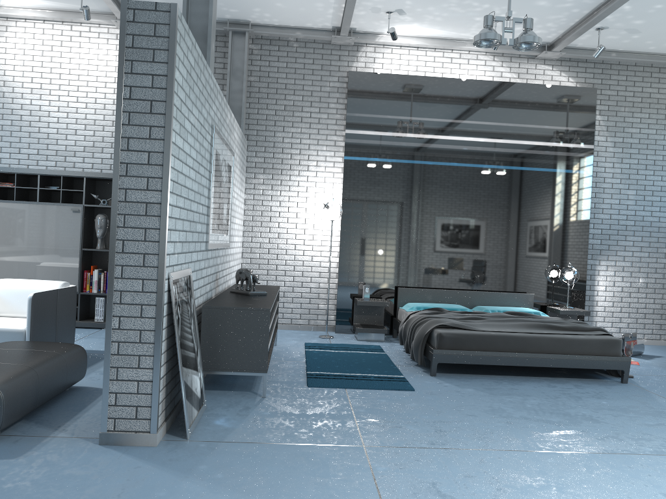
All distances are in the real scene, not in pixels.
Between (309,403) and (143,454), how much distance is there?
1.43 metres

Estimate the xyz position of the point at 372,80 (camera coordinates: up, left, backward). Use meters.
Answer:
(2.25, -0.52, -7.67)

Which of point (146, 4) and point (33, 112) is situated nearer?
point (146, 4)

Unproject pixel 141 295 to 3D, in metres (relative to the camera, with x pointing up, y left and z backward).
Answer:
(-0.26, 1.08, -3.25)

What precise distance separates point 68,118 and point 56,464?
19.1 feet

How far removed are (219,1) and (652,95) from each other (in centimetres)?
599

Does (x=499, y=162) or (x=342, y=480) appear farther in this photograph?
(x=499, y=162)

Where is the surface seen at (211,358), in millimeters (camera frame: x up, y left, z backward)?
(-819, 912, -4338)

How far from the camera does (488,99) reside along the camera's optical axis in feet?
25.5

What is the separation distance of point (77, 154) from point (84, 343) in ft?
9.13

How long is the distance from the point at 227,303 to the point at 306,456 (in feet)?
5.54

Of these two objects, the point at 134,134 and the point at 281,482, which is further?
the point at 134,134

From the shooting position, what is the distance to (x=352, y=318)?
7694 millimetres

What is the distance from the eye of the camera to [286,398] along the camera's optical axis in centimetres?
439

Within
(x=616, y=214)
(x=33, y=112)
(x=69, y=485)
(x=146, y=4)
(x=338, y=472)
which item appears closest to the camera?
(x=69, y=485)

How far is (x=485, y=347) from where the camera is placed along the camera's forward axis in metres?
5.44

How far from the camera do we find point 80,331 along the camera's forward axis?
6.88 metres

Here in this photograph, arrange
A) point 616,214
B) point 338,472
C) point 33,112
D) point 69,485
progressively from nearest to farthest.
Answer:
point 69,485
point 338,472
point 33,112
point 616,214

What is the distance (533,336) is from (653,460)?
2098mm

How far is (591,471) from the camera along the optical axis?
3.22 metres

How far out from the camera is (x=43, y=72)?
756 cm

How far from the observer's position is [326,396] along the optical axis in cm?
450

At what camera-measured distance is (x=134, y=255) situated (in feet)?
10.6
